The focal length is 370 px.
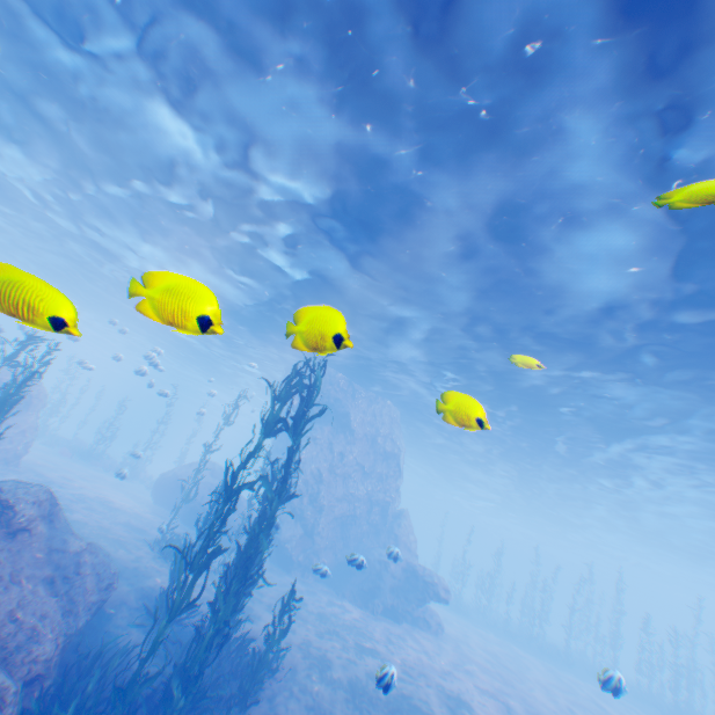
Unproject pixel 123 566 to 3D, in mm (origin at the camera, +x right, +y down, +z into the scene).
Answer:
(-7726, 6875, 12115)

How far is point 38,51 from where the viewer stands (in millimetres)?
11111

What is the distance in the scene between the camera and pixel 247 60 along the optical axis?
9.04 meters

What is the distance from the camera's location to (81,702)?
708cm

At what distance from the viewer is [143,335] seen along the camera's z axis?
133 ft

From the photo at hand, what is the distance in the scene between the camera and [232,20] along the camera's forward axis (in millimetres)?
8339

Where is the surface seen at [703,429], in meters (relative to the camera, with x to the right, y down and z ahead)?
(14.82, 3.08, 16.06)

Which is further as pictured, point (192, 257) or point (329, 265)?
point (192, 257)

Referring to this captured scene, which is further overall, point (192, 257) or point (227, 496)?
point (192, 257)

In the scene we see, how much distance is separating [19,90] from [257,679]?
2012cm

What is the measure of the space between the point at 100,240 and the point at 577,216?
2458 cm

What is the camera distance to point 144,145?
1309 cm

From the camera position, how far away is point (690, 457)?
18.7 metres

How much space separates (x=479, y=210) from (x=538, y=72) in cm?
352

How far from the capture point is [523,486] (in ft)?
122

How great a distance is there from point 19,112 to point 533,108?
18.3 m

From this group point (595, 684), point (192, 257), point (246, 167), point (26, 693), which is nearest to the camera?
point (26, 693)

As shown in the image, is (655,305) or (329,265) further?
(329,265)

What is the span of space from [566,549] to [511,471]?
160ft

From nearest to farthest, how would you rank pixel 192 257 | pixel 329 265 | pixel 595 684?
pixel 329 265
pixel 192 257
pixel 595 684

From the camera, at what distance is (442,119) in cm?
860

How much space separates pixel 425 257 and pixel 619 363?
8493mm

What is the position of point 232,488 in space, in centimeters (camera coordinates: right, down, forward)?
(-307, 320, 903)
